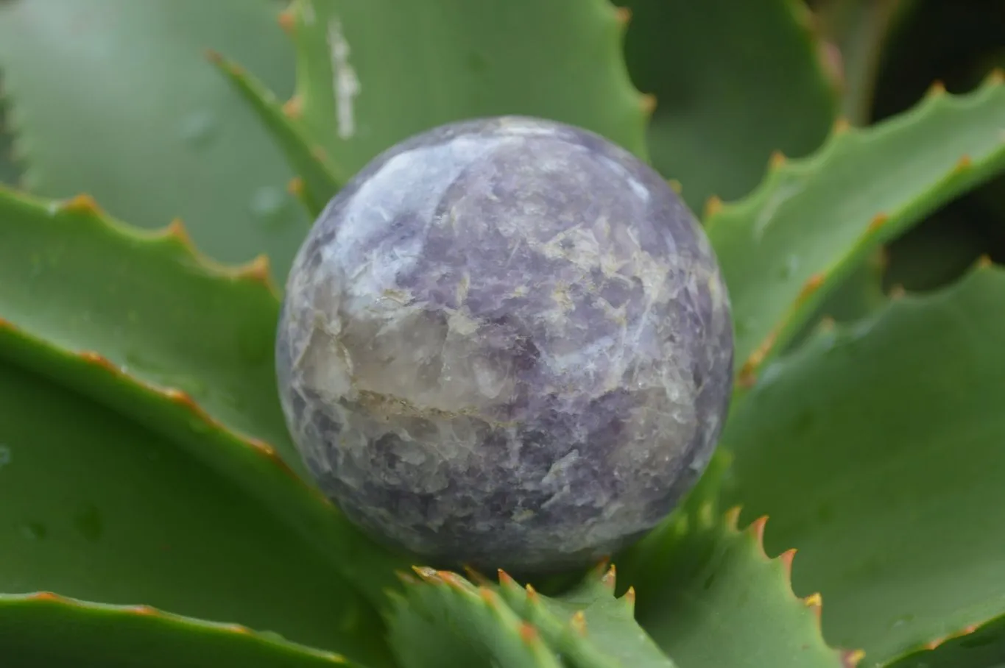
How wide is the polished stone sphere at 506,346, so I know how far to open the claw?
58 mm
